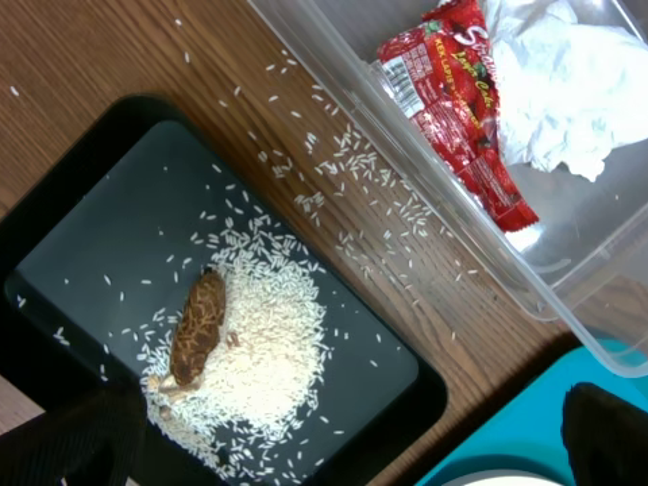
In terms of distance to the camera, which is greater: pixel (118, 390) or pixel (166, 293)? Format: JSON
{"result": "pixel (166, 293)"}
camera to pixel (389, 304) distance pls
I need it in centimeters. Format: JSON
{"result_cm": 30.7}
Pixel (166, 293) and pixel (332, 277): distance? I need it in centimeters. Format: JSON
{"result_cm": 11.1}
